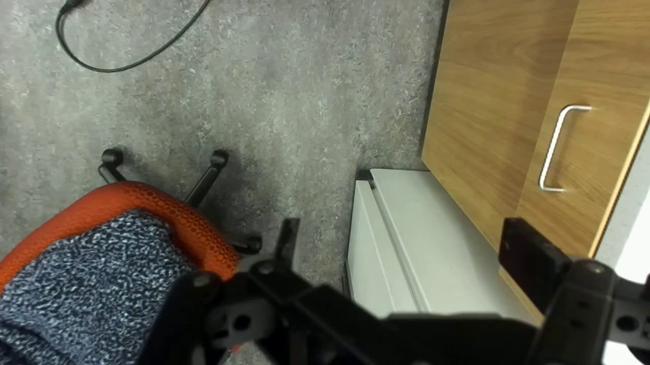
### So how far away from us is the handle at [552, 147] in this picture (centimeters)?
45.6

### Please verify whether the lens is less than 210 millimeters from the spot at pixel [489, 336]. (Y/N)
Y

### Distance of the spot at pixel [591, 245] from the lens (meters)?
0.412

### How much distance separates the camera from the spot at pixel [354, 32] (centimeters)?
108.2

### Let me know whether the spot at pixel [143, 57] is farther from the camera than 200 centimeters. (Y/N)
N

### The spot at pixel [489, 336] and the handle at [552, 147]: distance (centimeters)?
44.5

